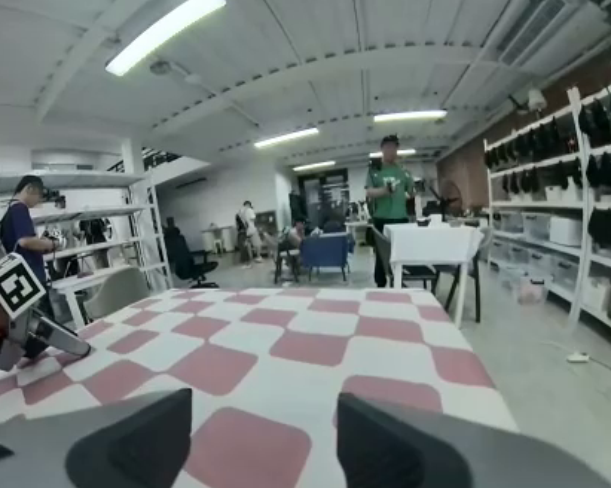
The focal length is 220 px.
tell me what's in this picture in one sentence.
a gripper's view over a pink and white checkered surface in a large workshop-like room, with people, chairs and storage shelves in the background.
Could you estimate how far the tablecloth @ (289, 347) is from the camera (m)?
0.27
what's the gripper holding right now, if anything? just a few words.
nothing, it's empty
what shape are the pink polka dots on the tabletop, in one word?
squares
